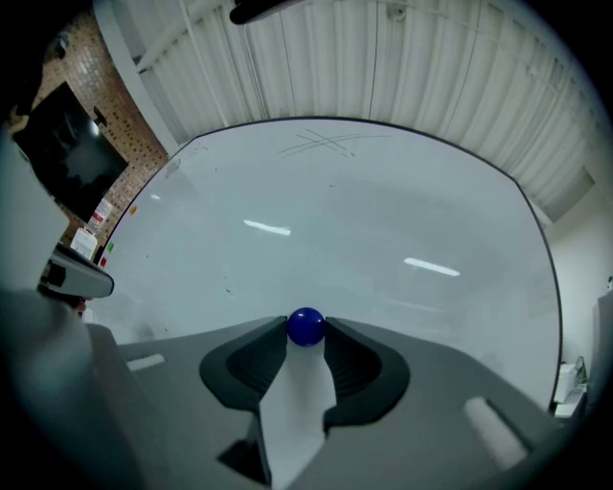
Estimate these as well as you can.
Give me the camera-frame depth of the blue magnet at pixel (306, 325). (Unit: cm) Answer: around 10.3 centimeters
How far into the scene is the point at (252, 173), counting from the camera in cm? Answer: around 21.5 centimeters
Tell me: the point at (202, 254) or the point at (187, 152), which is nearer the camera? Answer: the point at (202, 254)
